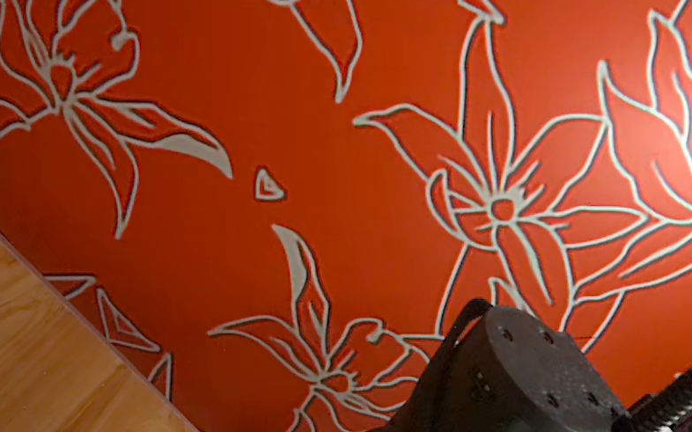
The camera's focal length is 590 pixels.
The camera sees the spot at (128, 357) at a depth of 79 centimeters.
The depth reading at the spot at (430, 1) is 68 centimeters.
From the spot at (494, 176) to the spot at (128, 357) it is 53 centimeters.
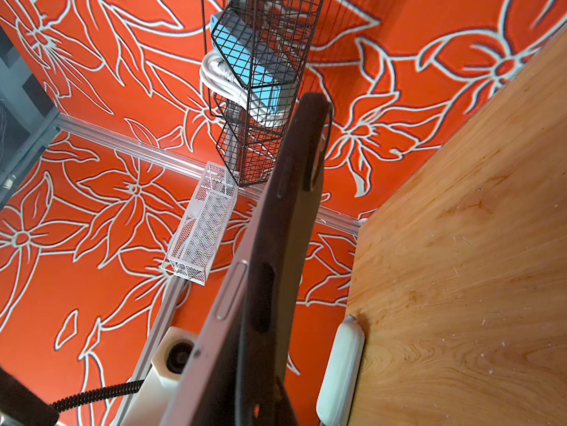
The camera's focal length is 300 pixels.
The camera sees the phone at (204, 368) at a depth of 7 centimeters.
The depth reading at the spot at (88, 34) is 58 centimeters.
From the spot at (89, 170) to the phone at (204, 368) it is 95 centimeters.
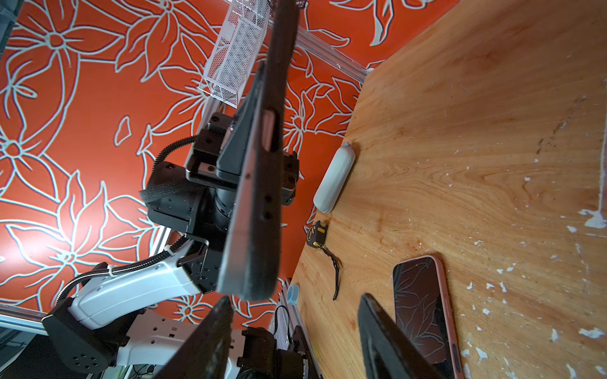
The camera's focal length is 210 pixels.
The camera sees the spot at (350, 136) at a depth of 68 centimeters.
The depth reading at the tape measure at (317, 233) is 58 centimeters.
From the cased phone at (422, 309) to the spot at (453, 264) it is 6 centimeters.
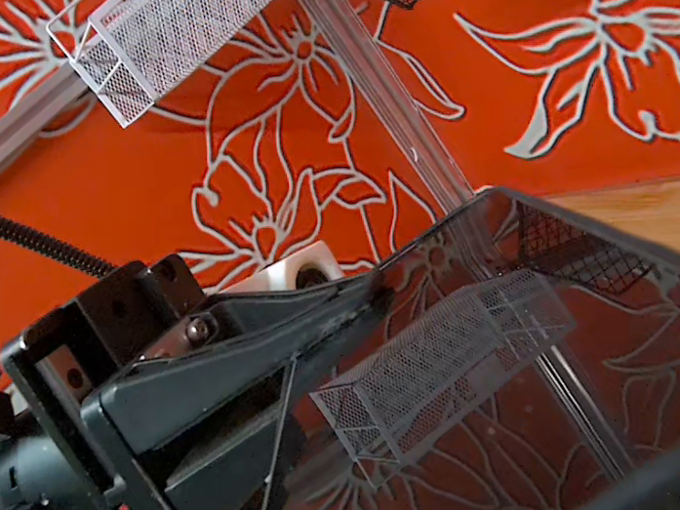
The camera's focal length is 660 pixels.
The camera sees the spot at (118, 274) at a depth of 22 centimeters.
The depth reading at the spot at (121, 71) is 61 centimeters.
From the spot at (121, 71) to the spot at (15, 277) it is 24 centimeters.
